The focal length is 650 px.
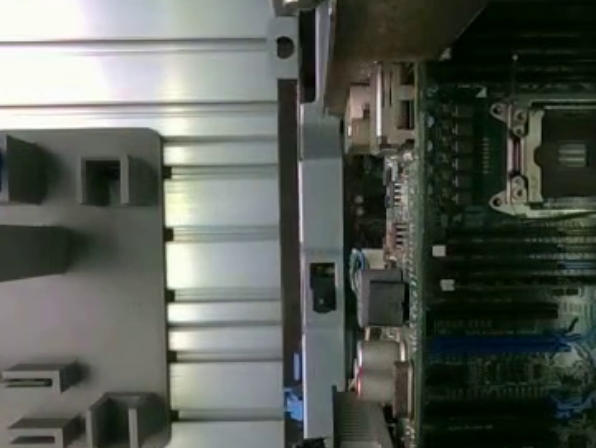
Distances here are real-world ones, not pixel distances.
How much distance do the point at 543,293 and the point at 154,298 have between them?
0.247 meters

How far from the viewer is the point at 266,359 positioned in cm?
42.2

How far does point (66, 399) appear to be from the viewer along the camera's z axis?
1.382ft

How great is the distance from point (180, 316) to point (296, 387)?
0.510 feet

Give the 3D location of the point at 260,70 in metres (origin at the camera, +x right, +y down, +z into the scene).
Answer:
(-0.023, -0.096, 0.422)

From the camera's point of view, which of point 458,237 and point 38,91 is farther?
point 38,91

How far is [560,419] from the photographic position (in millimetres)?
396

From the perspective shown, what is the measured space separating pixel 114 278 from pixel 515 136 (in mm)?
267

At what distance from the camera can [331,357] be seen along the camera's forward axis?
25.3cm

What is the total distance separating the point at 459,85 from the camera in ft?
1.312

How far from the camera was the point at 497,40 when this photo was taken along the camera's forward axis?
1.305 ft

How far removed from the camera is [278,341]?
16.59 inches

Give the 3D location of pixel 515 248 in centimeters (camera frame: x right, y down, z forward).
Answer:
(13.5, 1.6, 39.8)

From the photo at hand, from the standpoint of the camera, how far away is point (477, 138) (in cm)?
40.0

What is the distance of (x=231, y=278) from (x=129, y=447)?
0.121 meters

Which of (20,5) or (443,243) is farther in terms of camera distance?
(20,5)

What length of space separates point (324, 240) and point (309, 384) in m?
0.057

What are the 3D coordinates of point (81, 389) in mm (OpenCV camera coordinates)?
(-141, 108, 422)

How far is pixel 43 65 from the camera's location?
1.409 feet

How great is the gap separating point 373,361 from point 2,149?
314mm

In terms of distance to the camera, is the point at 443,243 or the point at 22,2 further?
the point at 22,2
